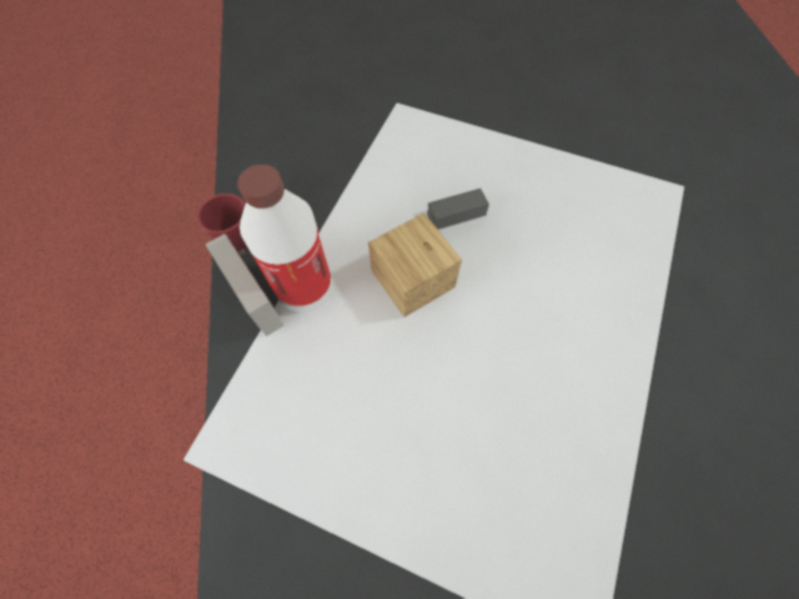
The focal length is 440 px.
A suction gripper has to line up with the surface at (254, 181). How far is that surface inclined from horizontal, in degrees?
0
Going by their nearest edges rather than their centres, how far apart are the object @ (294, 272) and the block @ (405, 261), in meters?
0.042
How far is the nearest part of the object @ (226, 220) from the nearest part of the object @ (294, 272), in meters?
0.048
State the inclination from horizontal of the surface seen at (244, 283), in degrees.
0
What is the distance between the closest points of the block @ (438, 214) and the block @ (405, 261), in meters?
0.022
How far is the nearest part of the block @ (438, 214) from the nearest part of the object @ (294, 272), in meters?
0.125
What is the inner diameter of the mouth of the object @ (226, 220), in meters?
0.045
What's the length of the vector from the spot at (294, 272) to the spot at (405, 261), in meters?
0.101
